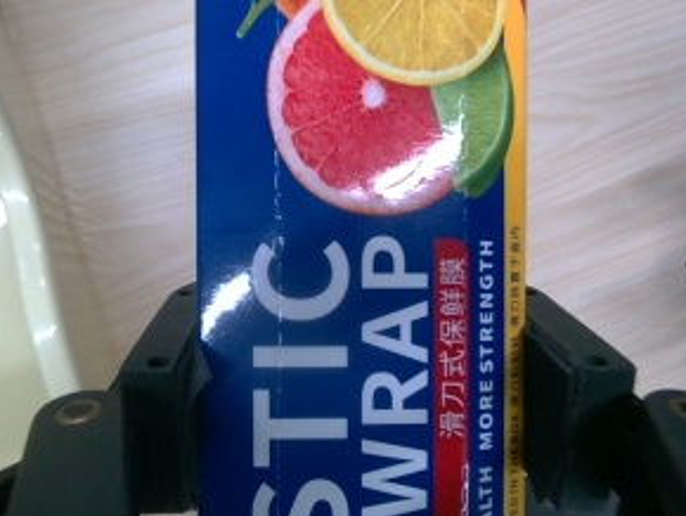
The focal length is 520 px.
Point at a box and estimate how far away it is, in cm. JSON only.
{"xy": [363, 294], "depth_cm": 8.5}
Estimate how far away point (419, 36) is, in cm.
8.4
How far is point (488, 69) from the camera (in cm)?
8.5
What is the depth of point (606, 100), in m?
0.39
